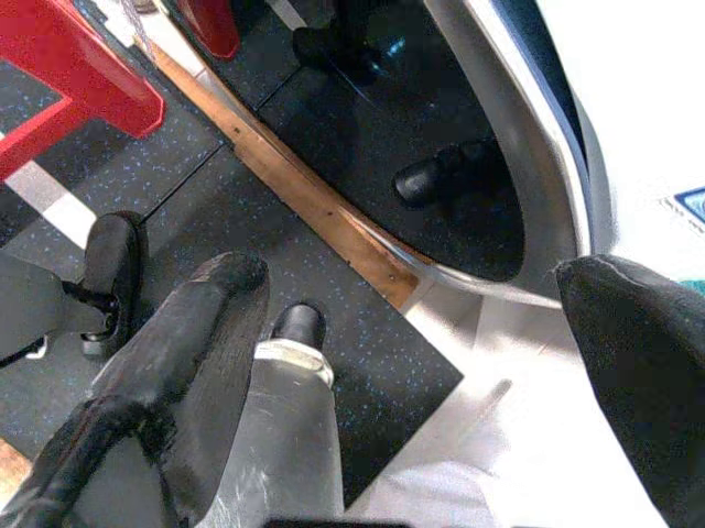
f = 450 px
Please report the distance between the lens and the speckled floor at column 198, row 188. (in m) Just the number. 0.622
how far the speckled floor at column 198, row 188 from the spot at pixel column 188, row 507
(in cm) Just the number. 60.4
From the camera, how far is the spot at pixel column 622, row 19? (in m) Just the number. 0.129
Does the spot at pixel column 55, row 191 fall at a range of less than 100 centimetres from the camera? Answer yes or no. yes
